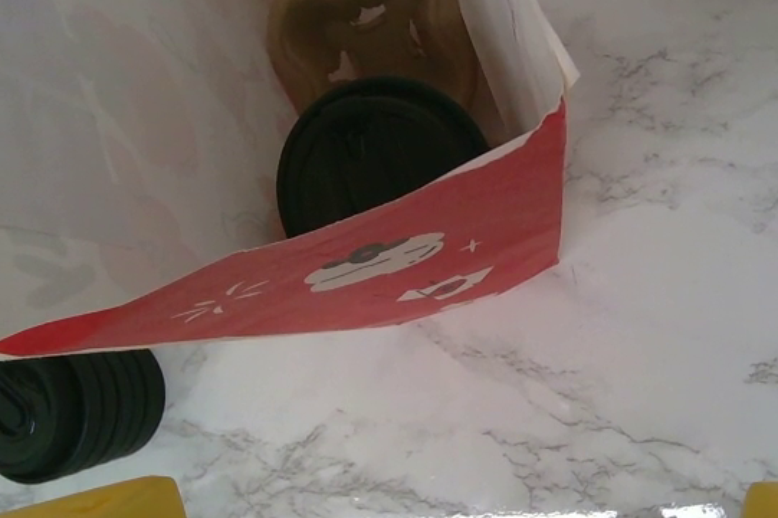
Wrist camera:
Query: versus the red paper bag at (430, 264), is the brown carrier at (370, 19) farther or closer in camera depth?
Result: Farther
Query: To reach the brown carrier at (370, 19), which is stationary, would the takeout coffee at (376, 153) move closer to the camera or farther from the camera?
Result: Farther
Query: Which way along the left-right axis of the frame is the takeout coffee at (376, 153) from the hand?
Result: Left
